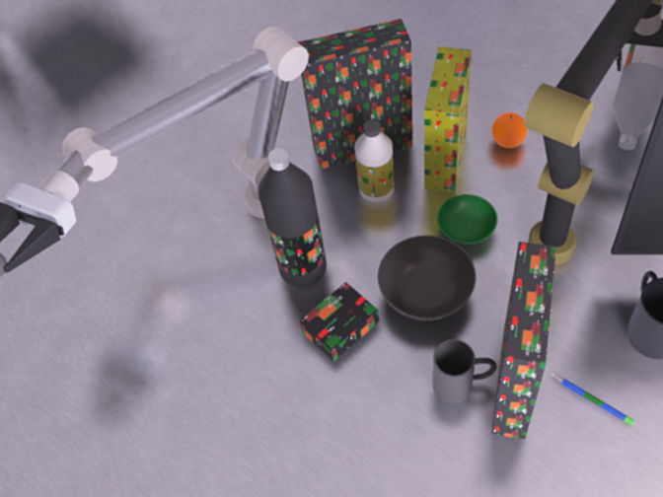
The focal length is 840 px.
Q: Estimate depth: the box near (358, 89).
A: 1.50 m
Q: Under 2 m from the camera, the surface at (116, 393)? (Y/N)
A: Y
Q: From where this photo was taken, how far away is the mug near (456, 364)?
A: 1.37 m
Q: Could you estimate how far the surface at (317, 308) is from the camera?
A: 1.43 m
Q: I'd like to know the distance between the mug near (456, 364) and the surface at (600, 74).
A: 0.52 m
